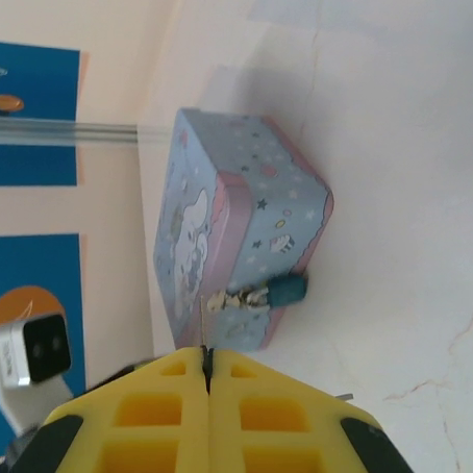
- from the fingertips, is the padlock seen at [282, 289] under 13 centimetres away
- no
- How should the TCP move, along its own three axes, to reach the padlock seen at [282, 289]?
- It's 5.0 centimetres right, 9.2 centimetres down and 15.9 centimetres forward in the gripper's frame.
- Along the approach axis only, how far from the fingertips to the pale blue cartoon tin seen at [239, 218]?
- Estimated 14.1 centimetres.
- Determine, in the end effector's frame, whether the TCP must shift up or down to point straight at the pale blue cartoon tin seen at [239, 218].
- Shift down.
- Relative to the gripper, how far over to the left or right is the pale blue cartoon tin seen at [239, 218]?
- 1.6 centimetres right, more or less.
